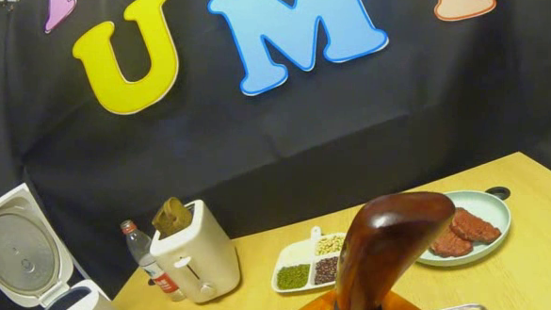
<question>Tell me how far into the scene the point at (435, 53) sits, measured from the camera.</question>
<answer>0.556 m</answer>
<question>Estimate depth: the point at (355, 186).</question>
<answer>0.673 m</answer>
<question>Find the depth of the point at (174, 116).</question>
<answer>0.709 m</answer>
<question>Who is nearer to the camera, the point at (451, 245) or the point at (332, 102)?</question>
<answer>the point at (451, 245)</answer>
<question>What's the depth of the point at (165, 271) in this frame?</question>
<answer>0.519 m</answer>
